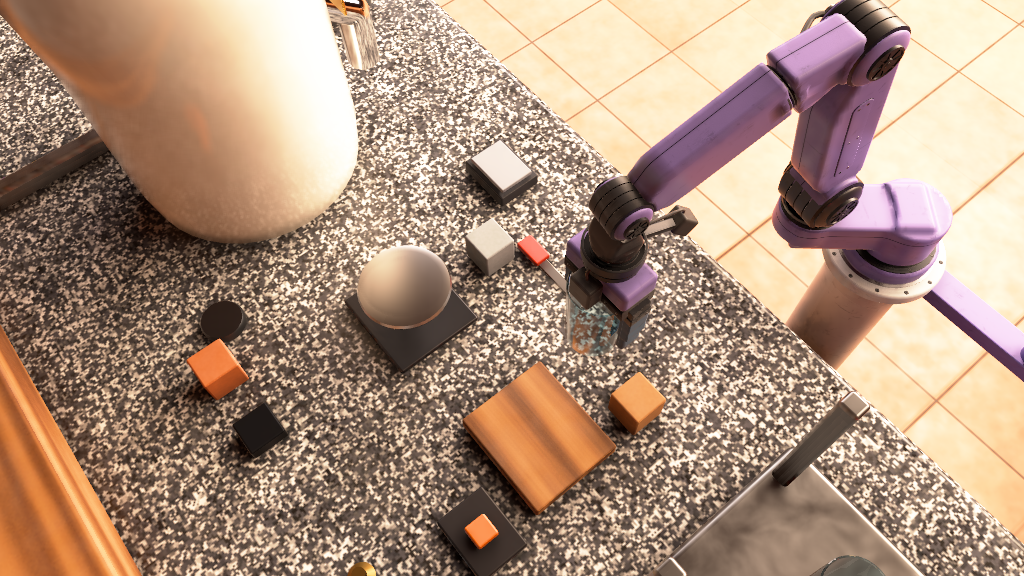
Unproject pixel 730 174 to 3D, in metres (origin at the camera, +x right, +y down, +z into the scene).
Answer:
(0.644, -0.335, 2.409)

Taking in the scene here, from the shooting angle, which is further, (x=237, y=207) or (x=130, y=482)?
(x=237, y=207)

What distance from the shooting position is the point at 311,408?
1067 mm

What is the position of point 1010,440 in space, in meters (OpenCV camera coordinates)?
(1.230, 0.376, 2.015)

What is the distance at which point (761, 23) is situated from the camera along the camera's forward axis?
2.697 metres

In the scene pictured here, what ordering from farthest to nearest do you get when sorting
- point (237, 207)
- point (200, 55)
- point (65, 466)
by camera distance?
point (237, 207)
point (65, 466)
point (200, 55)

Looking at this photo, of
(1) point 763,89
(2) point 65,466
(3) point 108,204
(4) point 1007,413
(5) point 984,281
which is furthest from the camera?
(5) point 984,281

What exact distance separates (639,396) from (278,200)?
552 millimetres

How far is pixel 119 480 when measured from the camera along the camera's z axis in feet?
3.364

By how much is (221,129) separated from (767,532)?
795mm

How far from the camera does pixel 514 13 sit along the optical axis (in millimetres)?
2735

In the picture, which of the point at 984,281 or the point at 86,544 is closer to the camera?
the point at 86,544

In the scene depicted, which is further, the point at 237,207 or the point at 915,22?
the point at 915,22

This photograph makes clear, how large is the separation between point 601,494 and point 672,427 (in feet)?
0.420

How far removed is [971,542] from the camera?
97.4cm

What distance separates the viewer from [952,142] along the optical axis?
2.452m

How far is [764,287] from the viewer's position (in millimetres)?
2228

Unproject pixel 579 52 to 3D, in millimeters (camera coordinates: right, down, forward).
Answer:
(219, -763, 2648)

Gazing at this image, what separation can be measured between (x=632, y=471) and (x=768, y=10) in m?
2.175

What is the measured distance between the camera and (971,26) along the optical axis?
8.780ft

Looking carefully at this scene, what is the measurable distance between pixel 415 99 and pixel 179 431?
2.025ft

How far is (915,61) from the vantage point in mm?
2608

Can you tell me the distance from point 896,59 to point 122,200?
1057mm
